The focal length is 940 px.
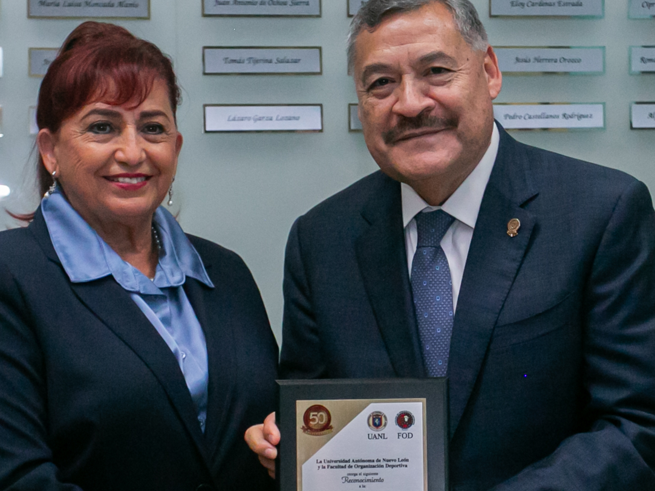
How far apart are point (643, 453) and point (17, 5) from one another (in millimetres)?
2007

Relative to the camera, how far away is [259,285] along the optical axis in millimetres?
2789

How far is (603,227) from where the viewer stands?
5.76ft

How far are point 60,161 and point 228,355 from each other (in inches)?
20.0

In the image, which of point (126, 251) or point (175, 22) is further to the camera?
point (175, 22)

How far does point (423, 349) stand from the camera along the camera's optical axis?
178 cm

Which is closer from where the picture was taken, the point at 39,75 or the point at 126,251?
the point at 126,251

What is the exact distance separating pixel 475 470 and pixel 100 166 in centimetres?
91

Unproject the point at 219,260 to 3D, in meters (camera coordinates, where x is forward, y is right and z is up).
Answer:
(2.00, -0.23, -0.03)

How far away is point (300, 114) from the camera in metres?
2.73

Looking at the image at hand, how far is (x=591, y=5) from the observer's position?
280cm

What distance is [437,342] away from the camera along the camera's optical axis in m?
1.78

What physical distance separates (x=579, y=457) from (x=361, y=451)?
399 mm

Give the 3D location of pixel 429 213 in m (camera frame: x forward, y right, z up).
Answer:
(1.90, 0.20, 0.06)

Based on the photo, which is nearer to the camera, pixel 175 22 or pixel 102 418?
pixel 102 418

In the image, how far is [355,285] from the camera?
188 cm

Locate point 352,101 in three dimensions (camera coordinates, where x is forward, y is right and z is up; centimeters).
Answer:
(275, 7, 41)

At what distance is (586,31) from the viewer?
2804mm

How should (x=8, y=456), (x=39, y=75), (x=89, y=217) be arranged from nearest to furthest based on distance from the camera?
(x=8, y=456), (x=89, y=217), (x=39, y=75)

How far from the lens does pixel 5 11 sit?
263 centimetres

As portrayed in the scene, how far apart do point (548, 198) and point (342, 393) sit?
571mm

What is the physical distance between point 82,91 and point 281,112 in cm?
98

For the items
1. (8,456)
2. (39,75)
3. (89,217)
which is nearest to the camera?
(8,456)
